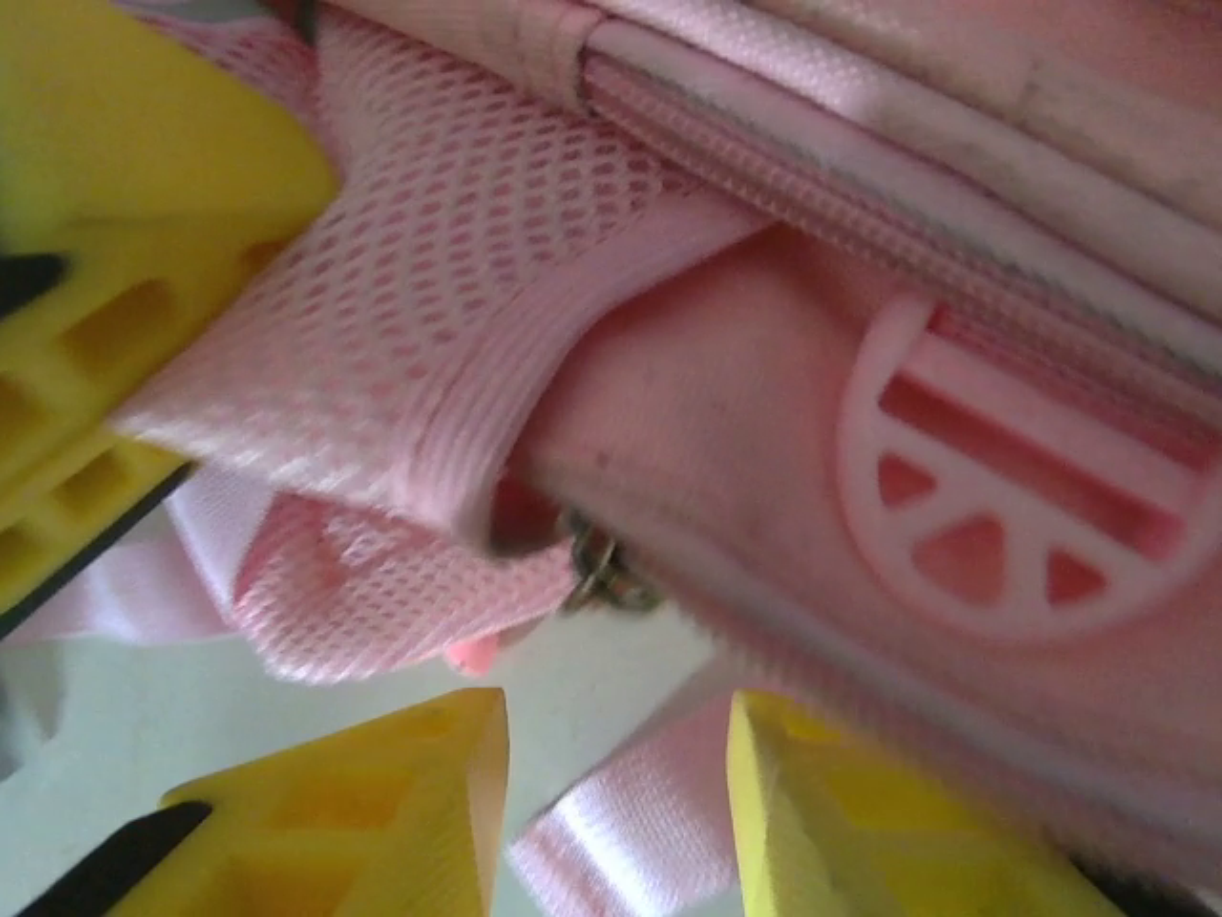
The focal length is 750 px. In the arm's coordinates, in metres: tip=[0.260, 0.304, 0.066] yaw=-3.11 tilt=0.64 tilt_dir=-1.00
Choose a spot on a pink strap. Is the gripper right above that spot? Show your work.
Pink strap: pixel (640, 824)
Spot straight below the gripper: (710, 657)
Offset right in the picture ≈ -0.014 m
Offset up in the picture ≈ -0.034 m
Picture right, in the arm's axes = (cos(yaw), sin(yaw)) = (cos(-3.11), sin(-3.11)) = (-1.000, -0.032)
Picture up, in the arm's axes = (-sin(yaw), cos(yaw)) = (0.032, -1.000)
Move = offset right × picture right + offset up × picture up = -0.014 × (-1.000, -0.032) + (-0.034) × (0.032, -1.000) = (0.013, 0.034) m
Target = tip + move = (0.260, 0.304) + (0.013, 0.034) = (0.273, 0.338) m
Length of the move = √(0.013² + 0.034²) = 0.036 m
Lined up (within 0.02 m)? 0.036 ≥ 0.02, so no
